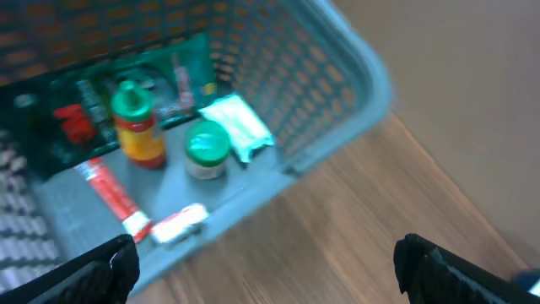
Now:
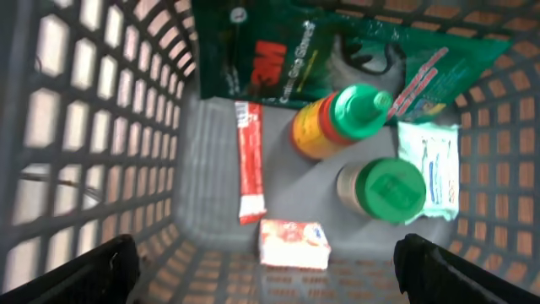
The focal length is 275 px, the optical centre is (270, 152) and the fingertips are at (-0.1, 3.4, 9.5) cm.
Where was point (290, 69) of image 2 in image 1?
[93, 117]
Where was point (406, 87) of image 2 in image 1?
[177, 85]
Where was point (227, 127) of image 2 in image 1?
[79, 187]
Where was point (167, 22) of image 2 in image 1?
out of view
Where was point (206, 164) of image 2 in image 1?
[78, 224]
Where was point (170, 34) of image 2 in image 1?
out of view
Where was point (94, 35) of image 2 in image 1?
out of view
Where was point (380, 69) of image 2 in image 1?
[152, 84]
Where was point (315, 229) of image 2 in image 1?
[190, 204]
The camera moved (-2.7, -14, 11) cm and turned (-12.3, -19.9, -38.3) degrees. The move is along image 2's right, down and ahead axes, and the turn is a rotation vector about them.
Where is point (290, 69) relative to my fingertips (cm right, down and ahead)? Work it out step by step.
Same point in image 1: (93, 117)
Lens distortion: small
Without the rotation = (93, 117) rotated by (12.3, 19.9, 38.3) degrees = (266, -4)
Parallax in y = -4 - 69 = -73 px
Pixels from centre = -4 - 152 = -156 px
Depth = (focal length · move down - pixels from centre · move ahead) / parallax = (275 · (-14) - (-156) · 11) / (-73) = (-3850 - (-1716)) / (-73) = -2134 / (-73) = 29.2 cm
Right of the camera = (x - centre x) · depth / focal length = (290 - 270) · 29.2 / 275 = 2.1 cm
Down from the camera = (y - centre y) · depth / focal length = (69 - 152) · 29.2 / 275 = -8.8 cm
From the fingertips = (right, down, depth) - fingertips = (2.1, -8.8, 29.2) - (-0.1, 3.4, 9.5) = (2.2, -12.2, 19.7) cm
Between the fingers? no
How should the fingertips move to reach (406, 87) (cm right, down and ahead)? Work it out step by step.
Same point in image 1: (177, 85)
Lens distortion: small
Without the rotation = (177, 85) rotated by (12.3, 19.9, 38.3) degrees = (350, 8)
Parallax in y = 8 - 87 = -79 px
Pixels from centre = 8 - 152 = -144 px
Depth = (focal length · move down - pixels from centre · move ahead) / parallax = (275 · (-14) - (-144) · 11) / (-79) = (-3850 - (-1584)) / (-79) = -2266 / (-79) = 28.7 cm
Right of the camera ≈ 14.3 cm
Down from the camera ≈ -6.9 cm
From the fingertips = (right, down, depth) - fingertips = (14.3, -6.9, 28.7) - (-0.1, 3.4, 9.5) = (14.4, -10.3, 19.2) cm
Between the fingers? no
